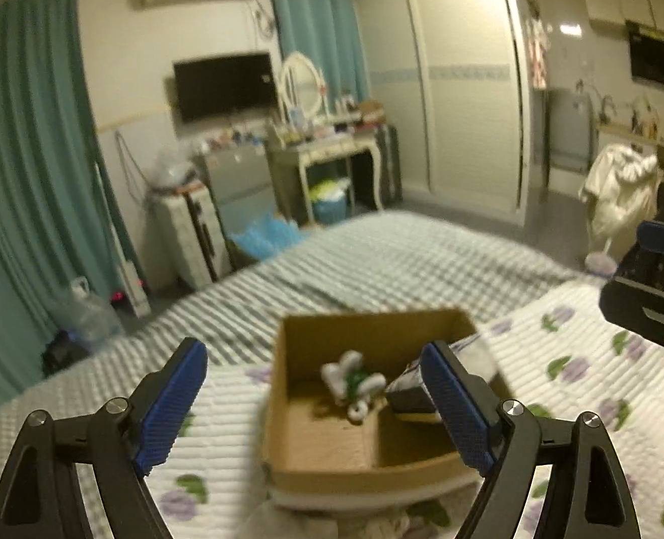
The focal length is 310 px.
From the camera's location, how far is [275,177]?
78.10 inches

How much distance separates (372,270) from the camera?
22.73 inches

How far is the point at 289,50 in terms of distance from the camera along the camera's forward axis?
6.216 feet

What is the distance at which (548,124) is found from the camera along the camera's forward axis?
2.211 metres

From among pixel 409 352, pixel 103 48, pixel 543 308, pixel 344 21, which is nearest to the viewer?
pixel 409 352

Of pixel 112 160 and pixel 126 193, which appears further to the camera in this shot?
pixel 126 193

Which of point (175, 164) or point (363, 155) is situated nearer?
point (175, 164)

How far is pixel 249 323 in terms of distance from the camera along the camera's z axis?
465mm

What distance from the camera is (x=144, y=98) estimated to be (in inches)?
56.31

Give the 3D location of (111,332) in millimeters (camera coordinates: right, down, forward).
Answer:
(-1082, 325, 1231)

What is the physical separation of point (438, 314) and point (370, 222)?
44.2 centimetres

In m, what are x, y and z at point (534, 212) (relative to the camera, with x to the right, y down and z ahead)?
(1.687, -0.453, 2.154)

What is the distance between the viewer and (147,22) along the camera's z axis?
1.214 m

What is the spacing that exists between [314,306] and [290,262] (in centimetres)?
15.5

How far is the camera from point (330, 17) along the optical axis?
194.9 cm

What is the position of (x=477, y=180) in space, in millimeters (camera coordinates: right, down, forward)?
(1133, -670, 2142)

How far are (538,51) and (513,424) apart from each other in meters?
2.700

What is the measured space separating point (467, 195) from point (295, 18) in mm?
1961

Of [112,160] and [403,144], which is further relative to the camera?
[403,144]

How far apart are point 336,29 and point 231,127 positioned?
1315 millimetres

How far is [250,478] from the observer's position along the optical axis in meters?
0.271

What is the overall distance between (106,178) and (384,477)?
2.013 meters

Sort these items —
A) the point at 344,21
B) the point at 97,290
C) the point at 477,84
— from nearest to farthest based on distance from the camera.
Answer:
the point at 97,290 < the point at 477,84 < the point at 344,21
